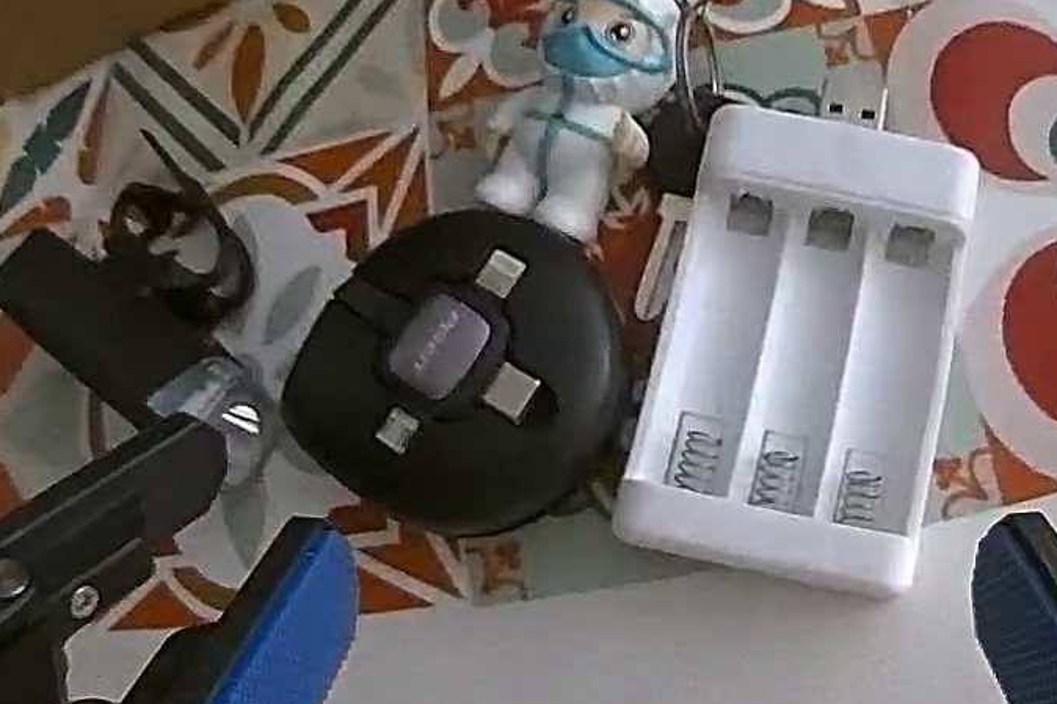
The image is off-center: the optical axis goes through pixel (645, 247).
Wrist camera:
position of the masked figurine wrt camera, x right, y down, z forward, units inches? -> (-0.4, -1.7, 6.6)
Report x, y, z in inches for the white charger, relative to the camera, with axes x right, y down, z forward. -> (0.7, 1.1, 5.9)
